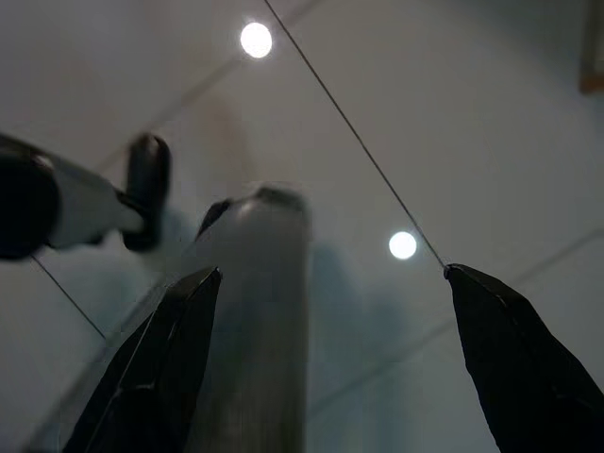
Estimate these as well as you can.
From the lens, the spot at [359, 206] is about 655 mm away.
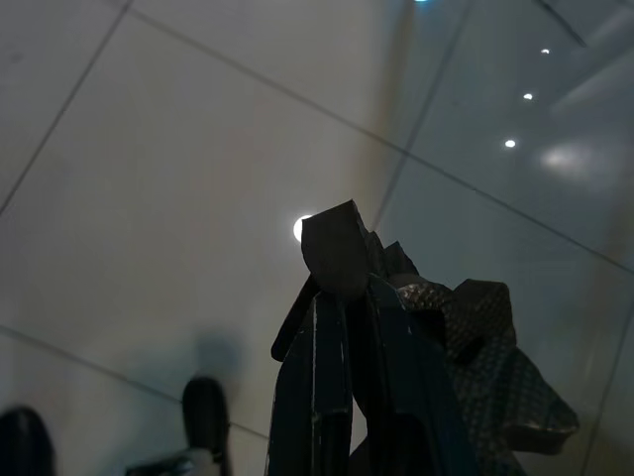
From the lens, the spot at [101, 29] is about 710 mm away.
